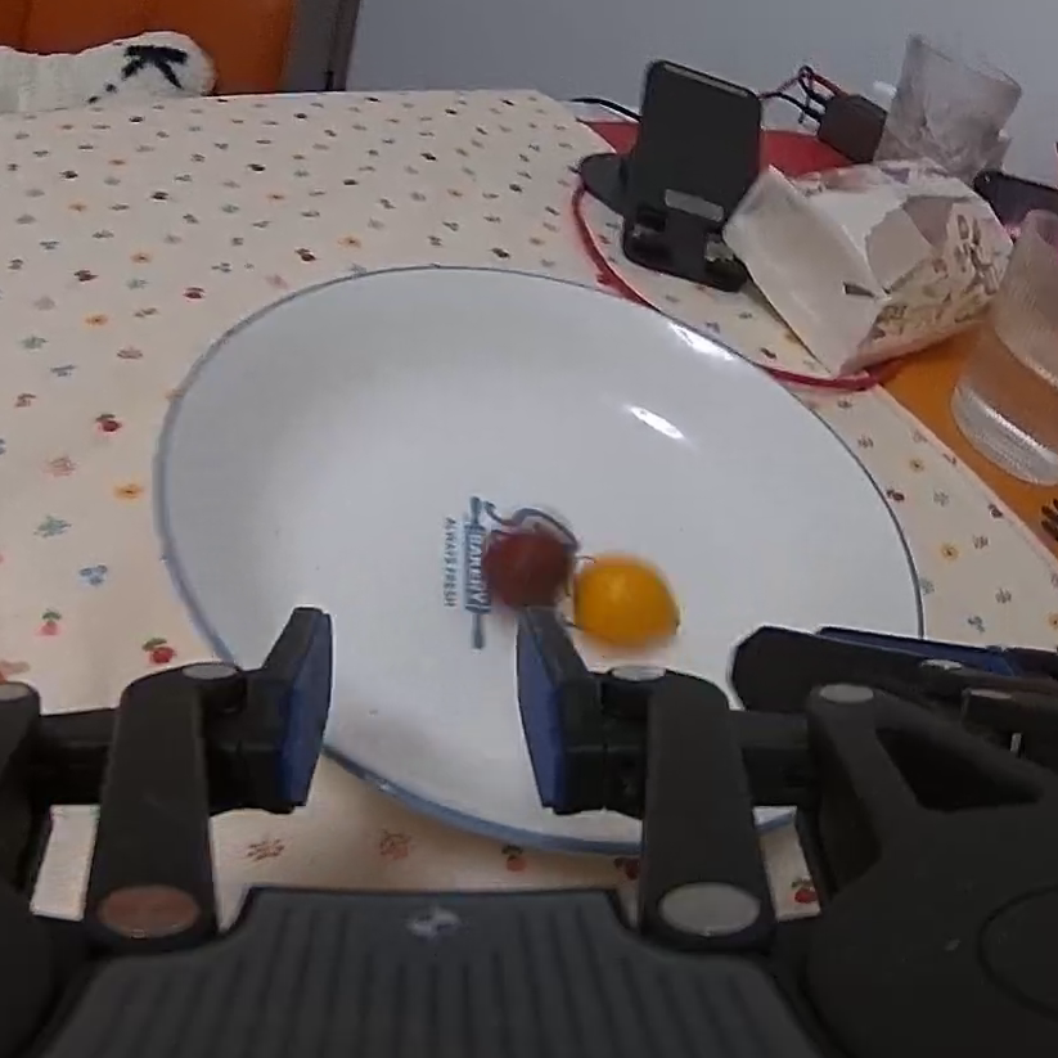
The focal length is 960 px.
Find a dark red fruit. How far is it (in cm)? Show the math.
Location: (529, 563)
Edges: (482, 568), (571, 568)
Size in pixels = 571 − 482 = 89 px
Actual size ≈ 2.3 cm
Distance from the camera = focal length × actual size / size in pixels = 960 × 2.3 / 89 = 24.8 cm
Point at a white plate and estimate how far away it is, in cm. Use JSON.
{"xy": [343, 446], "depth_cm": 28.4}
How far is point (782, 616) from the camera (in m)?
0.260
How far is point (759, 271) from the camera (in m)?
0.419
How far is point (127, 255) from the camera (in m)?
0.365
